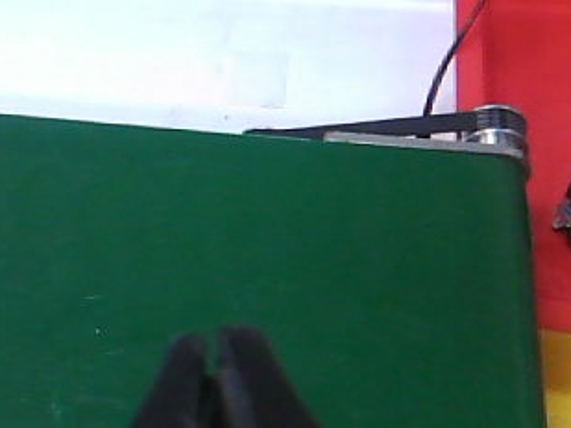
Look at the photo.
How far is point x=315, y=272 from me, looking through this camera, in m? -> Approximately 0.326 m.
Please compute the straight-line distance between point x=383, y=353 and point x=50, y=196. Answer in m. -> Around 0.138 m, point to point.
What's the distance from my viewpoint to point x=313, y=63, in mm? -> It's roughly 483 mm from the lens.
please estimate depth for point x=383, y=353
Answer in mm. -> 308 mm, roughly.
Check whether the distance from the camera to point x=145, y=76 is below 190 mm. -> no
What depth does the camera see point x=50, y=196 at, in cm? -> Estimated at 34.3 cm.
